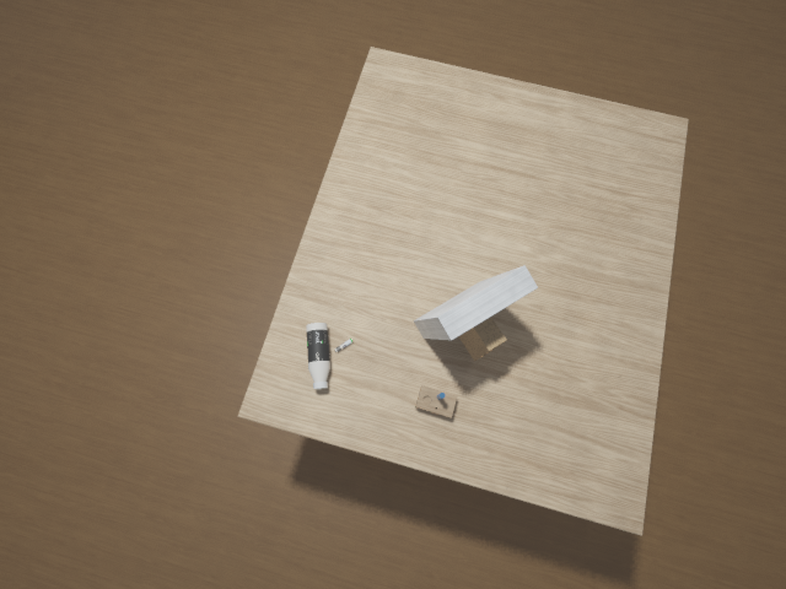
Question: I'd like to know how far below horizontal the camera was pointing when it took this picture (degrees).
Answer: 74

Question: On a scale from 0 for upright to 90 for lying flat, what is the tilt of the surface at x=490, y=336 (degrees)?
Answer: 89

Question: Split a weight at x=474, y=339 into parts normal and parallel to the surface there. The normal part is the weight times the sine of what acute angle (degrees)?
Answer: 1

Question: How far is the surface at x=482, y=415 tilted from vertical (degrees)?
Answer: 90

